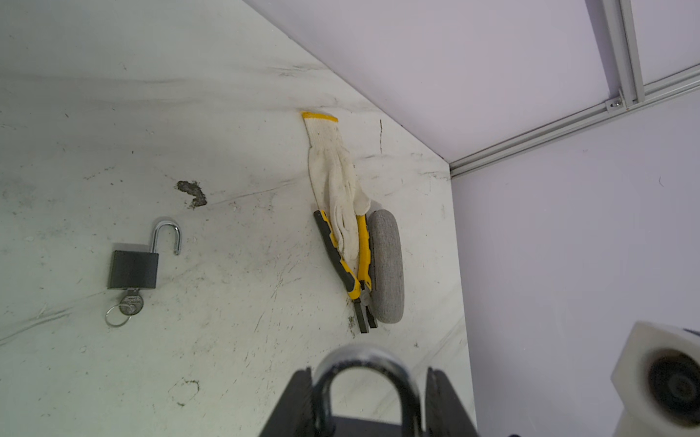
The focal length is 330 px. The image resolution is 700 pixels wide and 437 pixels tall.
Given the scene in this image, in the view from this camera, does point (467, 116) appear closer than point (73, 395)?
No

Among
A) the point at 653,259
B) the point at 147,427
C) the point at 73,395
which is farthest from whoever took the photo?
the point at 653,259

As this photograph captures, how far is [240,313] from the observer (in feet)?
1.148

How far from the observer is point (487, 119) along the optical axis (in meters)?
0.687

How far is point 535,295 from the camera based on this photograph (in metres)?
0.675

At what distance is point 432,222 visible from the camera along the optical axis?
68.6 centimetres

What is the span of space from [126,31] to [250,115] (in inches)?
5.37

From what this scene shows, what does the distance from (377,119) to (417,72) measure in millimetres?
107

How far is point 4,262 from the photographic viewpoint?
0.793 ft

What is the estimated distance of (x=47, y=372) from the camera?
0.245 metres

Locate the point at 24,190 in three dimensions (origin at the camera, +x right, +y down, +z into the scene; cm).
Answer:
(-23.5, -2.0, 25.6)

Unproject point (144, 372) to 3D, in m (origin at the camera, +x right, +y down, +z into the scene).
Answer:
(-0.165, 0.116, 0.283)

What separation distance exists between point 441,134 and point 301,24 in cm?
38.7

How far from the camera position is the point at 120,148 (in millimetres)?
306

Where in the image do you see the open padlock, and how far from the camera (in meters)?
(133, 268), 0.285 meters

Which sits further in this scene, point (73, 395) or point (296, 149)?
point (296, 149)

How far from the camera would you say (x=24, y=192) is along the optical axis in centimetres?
25.6

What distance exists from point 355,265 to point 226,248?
0.190m
